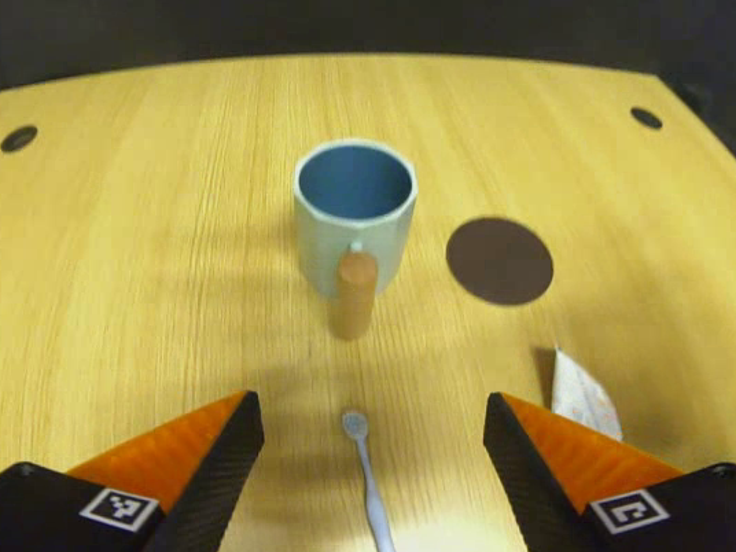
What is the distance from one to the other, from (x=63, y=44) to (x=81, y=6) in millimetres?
85

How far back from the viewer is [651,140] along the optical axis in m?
0.458

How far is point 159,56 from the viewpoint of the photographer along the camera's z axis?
20.13 inches

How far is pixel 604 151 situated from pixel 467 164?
0.607 ft

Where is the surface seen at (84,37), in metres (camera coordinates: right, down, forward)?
(-0.427, -0.378, 0.455)

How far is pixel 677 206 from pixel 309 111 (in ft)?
1.393

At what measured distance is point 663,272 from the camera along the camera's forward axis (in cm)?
34.4

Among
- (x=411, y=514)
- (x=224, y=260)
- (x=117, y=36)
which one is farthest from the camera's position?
(x=117, y=36)

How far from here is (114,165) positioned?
35.9 cm

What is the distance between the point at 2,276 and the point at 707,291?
2.108 feet

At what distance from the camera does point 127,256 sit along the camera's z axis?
0.311 m

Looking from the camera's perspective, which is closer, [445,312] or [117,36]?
[445,312]

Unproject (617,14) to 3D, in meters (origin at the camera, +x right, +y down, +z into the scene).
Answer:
(0.380, -0.428, 0.466)

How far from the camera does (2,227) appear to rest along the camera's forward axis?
309mm

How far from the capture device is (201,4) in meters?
0.449

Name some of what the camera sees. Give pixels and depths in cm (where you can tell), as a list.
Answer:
- pale cup (354, 221)
- wooden table (114, 260): 30.8 cm
- white toothbrush (376, 510)
- dark round coaster (500, 261): 33.5 cm

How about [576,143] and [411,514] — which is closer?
[411,514]

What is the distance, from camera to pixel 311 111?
0.424 metres
